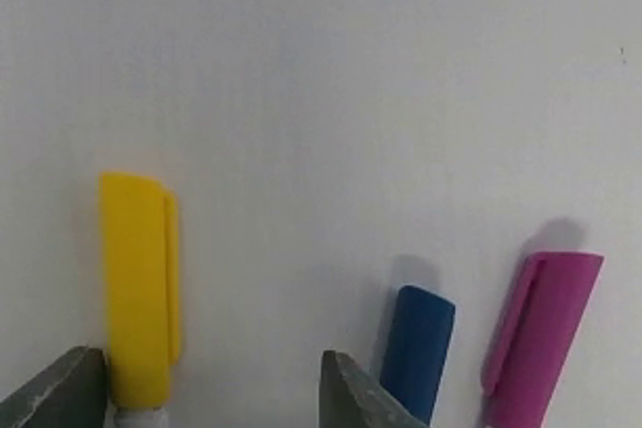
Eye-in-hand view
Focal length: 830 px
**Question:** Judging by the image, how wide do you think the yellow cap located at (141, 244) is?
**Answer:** 1.3 cm.

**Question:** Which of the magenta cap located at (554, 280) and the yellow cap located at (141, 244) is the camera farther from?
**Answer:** The magenta cap.

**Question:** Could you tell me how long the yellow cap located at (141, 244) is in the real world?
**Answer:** 4.1 cm.

